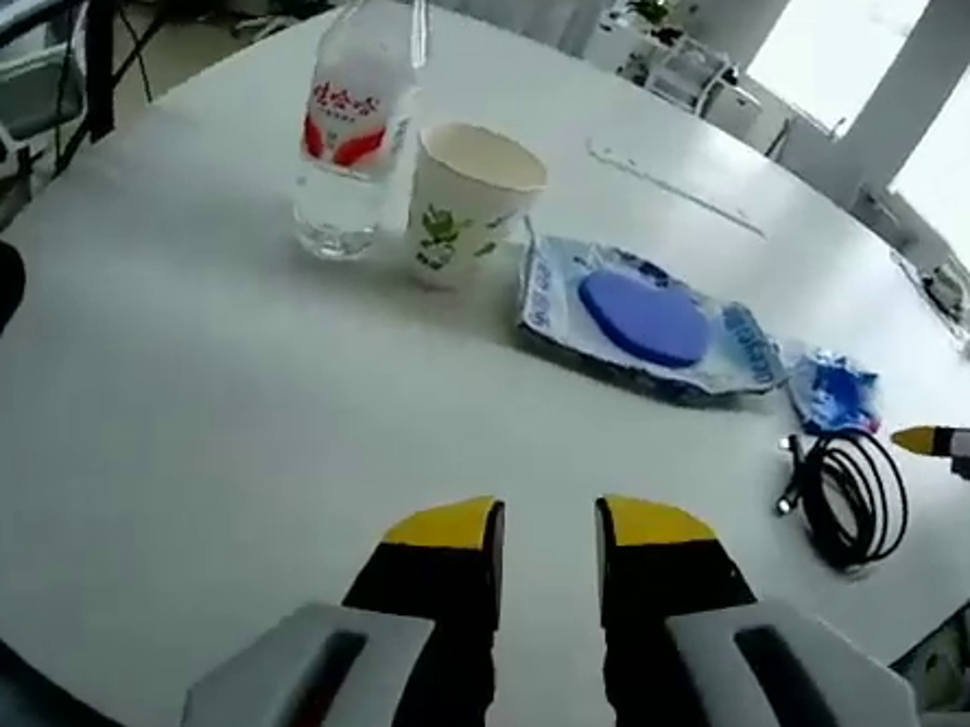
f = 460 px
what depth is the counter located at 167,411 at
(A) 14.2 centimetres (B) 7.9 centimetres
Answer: A
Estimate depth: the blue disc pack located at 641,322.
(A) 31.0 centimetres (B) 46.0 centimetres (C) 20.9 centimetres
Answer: A
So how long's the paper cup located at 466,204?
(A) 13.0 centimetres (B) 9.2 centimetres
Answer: B
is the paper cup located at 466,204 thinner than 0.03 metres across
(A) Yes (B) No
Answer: B
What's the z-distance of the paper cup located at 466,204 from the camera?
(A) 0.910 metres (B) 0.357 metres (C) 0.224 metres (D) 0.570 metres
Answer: C
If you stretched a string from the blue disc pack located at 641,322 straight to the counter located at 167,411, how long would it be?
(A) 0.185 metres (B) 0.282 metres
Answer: B
